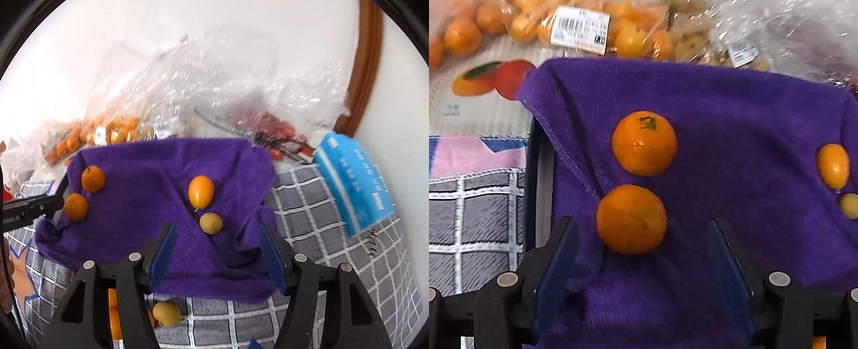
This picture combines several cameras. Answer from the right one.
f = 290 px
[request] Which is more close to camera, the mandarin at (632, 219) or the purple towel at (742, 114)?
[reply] the mandarin
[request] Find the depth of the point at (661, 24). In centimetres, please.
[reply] about 24.9 cm
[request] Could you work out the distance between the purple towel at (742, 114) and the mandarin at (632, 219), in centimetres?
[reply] about 15.1 cm
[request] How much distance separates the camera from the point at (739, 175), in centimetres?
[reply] about 22.0 cm
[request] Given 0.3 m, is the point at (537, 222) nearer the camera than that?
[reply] yes
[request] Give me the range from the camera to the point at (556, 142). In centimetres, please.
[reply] about 17.5 cm
